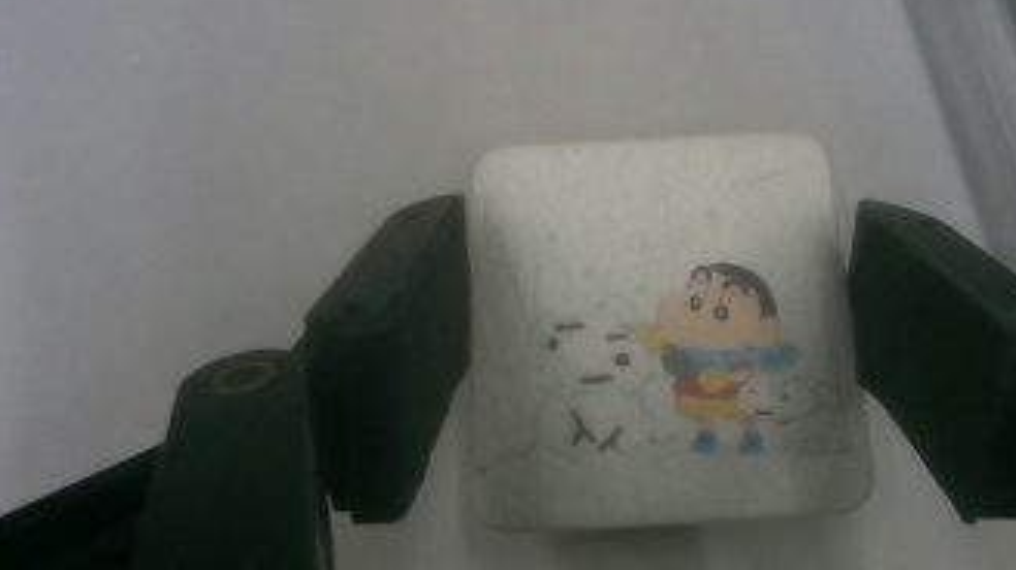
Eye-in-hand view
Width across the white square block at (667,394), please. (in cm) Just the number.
4.9

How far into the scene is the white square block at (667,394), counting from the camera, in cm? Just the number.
8.4

